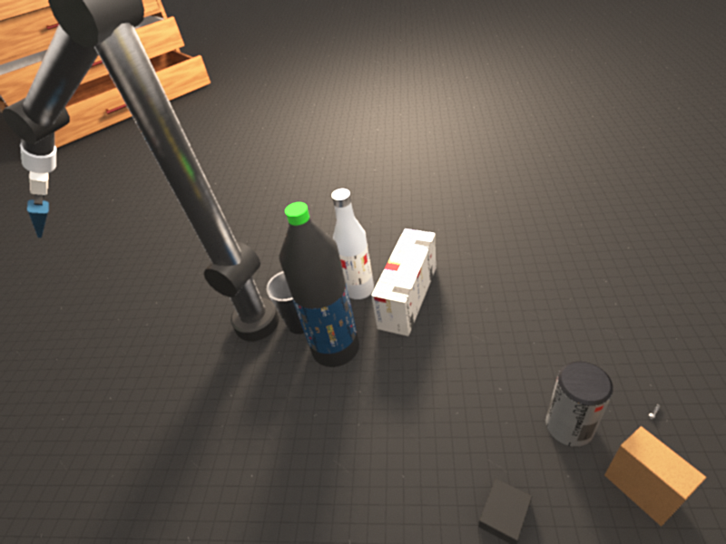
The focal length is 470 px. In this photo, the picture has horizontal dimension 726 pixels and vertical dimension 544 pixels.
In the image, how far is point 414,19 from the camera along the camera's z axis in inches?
83.70

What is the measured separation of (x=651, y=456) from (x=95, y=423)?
838 millimetres

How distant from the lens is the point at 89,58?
1.977 feet

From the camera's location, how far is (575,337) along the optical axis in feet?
2.621

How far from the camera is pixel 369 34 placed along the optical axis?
205.5 cm

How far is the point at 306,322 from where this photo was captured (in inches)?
29.46

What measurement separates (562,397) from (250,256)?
0.527m

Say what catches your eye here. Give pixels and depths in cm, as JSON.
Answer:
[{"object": "can", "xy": [578, 403], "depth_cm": 59.0}, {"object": "box", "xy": [405, 282], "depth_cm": 81.6}, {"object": "bottle", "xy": [352, 247], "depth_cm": 83.6}]

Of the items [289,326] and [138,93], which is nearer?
[138,93]

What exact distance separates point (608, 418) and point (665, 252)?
1.330 ft

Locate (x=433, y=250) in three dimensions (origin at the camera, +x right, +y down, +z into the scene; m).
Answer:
(0.137, -0.042, 0.913)

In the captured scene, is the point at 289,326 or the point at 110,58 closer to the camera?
the point at 110,58

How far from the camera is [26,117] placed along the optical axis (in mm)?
778

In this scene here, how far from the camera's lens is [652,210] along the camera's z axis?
100.2cm

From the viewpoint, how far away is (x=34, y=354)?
0.937m

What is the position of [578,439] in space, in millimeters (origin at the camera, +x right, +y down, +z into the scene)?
(298, 231, 648)

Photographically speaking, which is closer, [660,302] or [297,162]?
[660,302]

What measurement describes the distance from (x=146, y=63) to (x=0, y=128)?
173.6 cm
